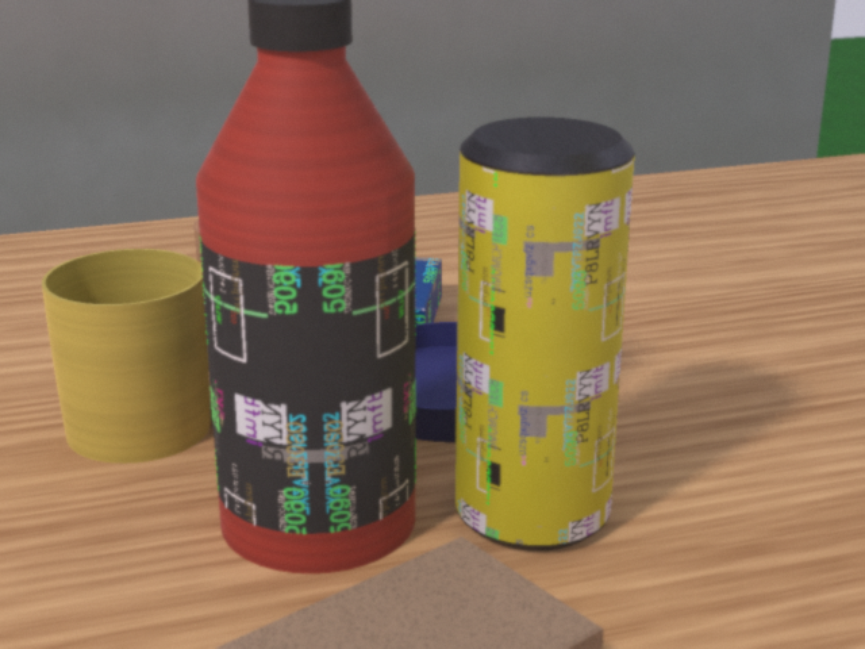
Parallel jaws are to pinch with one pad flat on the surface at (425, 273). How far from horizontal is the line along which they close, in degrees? 90
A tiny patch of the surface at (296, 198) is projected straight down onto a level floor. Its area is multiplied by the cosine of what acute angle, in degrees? 60
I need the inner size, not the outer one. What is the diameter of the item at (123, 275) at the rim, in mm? 56
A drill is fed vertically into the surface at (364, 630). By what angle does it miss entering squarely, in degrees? 0
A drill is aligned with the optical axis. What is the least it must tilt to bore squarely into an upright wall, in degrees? 23
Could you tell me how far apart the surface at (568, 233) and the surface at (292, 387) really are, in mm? 94
